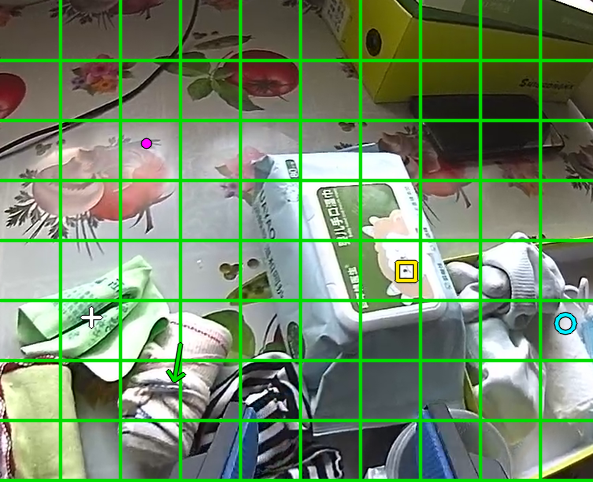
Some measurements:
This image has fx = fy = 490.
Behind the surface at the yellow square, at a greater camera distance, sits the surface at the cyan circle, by 2 in.
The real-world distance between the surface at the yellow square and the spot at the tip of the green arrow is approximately 5 in.
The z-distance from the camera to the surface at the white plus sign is 10 in.
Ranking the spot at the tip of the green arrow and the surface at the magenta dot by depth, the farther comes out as the surface at the magenta dot.
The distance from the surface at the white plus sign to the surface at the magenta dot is 6 in.
